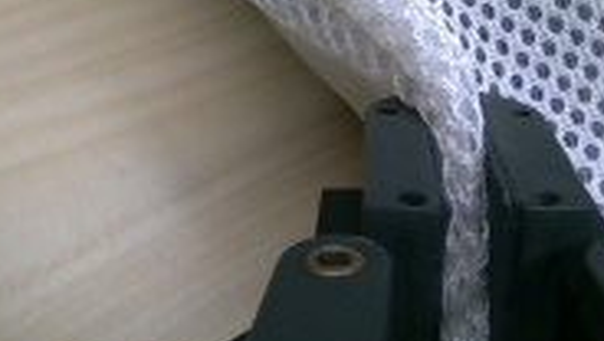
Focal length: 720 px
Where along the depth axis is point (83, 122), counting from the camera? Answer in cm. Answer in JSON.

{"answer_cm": 18.1}

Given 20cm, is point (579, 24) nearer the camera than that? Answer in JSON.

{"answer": true}

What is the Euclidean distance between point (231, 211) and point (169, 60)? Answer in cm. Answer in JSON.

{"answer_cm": 4.6}

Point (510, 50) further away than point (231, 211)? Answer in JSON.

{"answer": false}

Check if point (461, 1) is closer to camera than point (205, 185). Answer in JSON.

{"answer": true}

